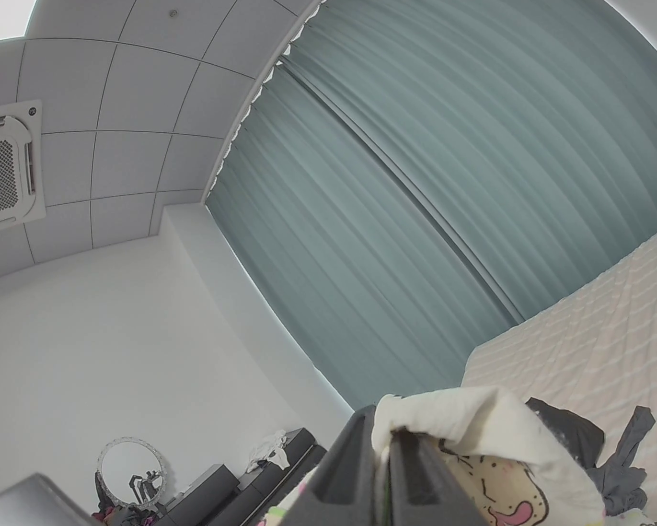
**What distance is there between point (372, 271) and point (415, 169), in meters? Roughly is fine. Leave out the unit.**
0.70

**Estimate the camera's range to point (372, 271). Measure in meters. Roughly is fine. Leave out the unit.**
1.62

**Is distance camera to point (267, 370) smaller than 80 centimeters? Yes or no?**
no

